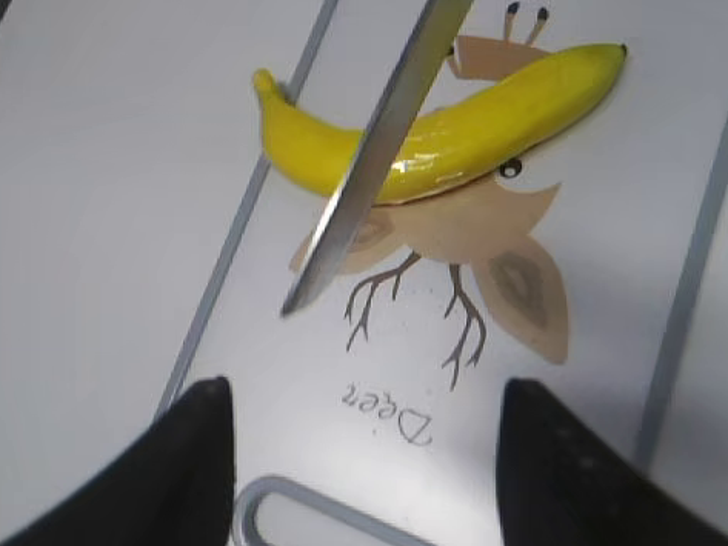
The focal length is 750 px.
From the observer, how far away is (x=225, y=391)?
0.115 m

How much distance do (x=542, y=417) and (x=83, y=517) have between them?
0.058 meters

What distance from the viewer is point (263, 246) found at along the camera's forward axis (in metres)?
0.389

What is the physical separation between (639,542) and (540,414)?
29 millimetres

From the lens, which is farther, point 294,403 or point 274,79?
point 274,79

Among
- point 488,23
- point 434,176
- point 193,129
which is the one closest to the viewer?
point 434,176

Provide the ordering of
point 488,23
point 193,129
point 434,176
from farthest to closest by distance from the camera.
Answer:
1. point 193,129
2. point 488,23
3. point 434,176

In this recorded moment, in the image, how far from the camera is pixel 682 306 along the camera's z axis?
34.0 cm

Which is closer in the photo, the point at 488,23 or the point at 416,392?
the point at 416,392

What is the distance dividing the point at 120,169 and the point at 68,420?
139 mm

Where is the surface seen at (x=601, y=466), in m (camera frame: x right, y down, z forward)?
(0.028, 0.023, 0.092)

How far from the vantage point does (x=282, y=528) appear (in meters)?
0.362

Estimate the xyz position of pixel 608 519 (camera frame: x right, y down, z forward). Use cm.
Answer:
(2.5, 2.5, 8.1)

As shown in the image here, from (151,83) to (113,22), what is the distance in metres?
0.052

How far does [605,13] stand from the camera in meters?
0.377

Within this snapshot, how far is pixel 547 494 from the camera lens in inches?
3.76

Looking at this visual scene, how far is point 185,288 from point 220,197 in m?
0.052

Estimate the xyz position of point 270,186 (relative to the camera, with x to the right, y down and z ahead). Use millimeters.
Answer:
(-50, -46, 396)

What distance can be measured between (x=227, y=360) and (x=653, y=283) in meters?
0.206

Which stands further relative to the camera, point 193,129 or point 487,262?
point 193,129

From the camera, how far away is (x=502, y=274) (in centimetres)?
35.9

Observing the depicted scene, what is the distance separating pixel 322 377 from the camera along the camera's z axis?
14.47 inches

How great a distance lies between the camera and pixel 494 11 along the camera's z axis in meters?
0.391
